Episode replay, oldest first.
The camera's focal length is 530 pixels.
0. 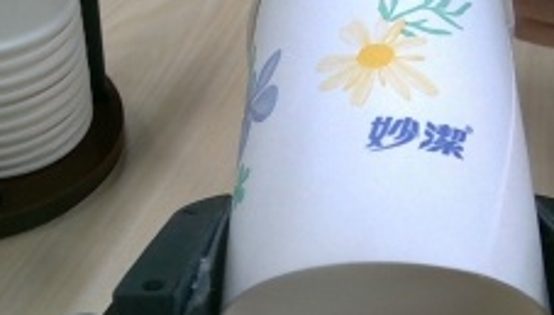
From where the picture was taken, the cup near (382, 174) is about 0.066 m away.
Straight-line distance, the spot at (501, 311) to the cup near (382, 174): 0.025 m.
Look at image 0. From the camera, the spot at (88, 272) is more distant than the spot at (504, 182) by 0.114 m.
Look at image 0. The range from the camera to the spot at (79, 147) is 0.208 m.
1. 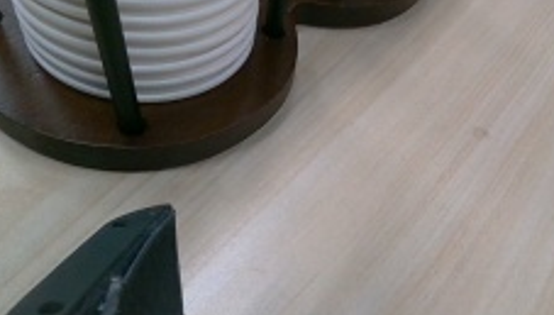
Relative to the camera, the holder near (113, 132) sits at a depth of 0.157 m.
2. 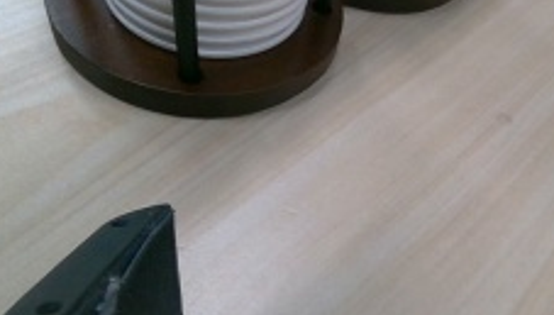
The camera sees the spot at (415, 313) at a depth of 0.148 m.
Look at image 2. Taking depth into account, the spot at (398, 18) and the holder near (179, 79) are 0.109 m apart.
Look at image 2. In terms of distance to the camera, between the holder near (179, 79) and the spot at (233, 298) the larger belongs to the holder near (179, 79).
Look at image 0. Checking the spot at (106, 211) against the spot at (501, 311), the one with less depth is the spot at (501, 311).
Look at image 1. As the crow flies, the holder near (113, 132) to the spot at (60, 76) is 0.025 m.
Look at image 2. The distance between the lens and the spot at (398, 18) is 0.235 m.
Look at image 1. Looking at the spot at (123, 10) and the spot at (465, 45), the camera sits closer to the spot at (123, 10).
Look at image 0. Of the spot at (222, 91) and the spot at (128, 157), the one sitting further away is the spot at (222, 91).
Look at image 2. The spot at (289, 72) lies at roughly 0.187 m from the camera.
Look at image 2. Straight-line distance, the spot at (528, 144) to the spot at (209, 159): 0.121 m.
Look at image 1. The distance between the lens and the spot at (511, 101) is 0.206 m.
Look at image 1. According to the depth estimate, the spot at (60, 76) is 0.165 m from the camera.
